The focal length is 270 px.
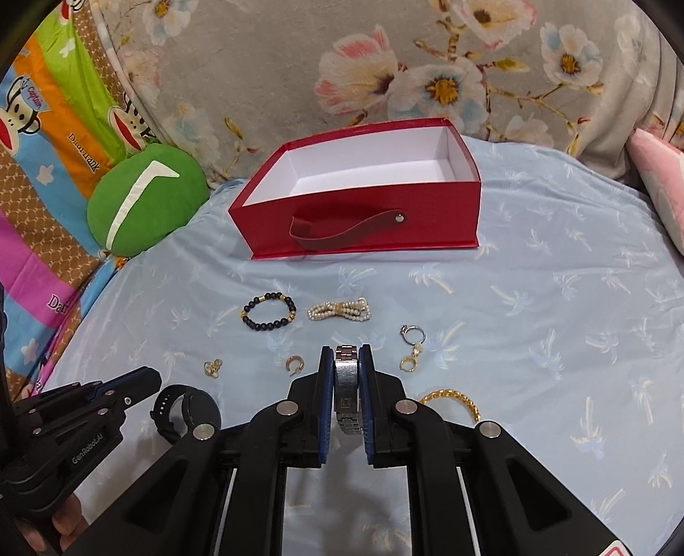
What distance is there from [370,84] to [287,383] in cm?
54.0

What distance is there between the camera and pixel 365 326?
266 millimetres

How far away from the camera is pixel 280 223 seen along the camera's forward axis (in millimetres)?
349

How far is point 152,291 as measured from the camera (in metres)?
0.41

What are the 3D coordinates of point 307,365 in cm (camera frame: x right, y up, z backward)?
(-3.3, -8.2, -24.6)

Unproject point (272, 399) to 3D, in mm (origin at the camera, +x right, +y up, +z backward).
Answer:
(-64, -110, -225)

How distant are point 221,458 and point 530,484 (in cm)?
7.9

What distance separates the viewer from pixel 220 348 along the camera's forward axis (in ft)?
0.93

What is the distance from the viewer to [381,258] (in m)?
0.34

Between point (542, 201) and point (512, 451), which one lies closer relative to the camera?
point (512, 451)

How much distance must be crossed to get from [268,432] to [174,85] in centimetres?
73.8

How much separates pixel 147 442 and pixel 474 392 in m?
0.33

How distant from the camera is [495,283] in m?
0.27

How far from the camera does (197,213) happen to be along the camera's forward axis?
61.6 centimetres

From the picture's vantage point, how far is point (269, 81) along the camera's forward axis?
449 mm

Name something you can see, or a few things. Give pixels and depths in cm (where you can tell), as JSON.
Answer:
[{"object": "silver watch", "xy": [346, 379], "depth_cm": 10.6}, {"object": "black watch", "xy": [187, 410]}]

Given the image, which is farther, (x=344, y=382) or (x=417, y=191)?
(x=417, y=191)
